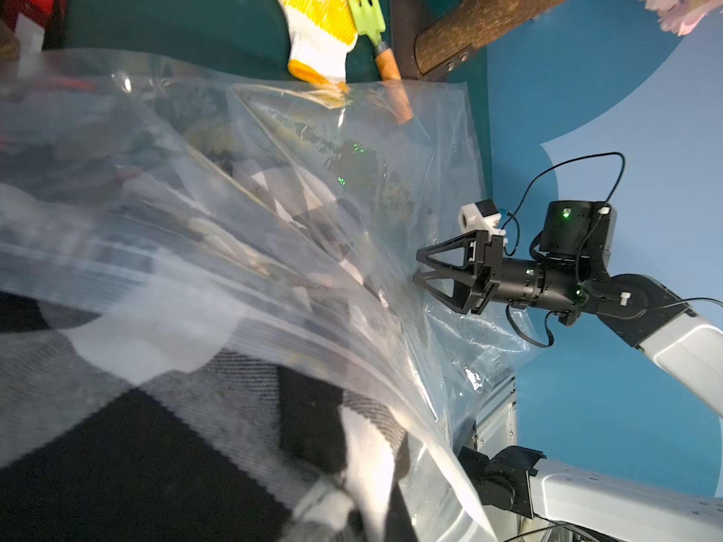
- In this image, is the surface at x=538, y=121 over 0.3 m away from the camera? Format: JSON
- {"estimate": true}
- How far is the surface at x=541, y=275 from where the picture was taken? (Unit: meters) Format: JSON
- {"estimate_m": 0.365}
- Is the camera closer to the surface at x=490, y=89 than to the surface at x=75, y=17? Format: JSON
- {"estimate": false}
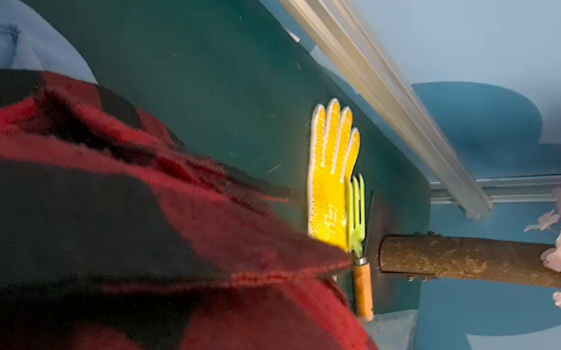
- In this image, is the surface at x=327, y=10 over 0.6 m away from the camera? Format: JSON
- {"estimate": false}
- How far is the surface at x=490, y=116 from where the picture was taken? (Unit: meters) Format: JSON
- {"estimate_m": 0.637}
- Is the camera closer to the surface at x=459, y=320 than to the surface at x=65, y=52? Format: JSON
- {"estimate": false}
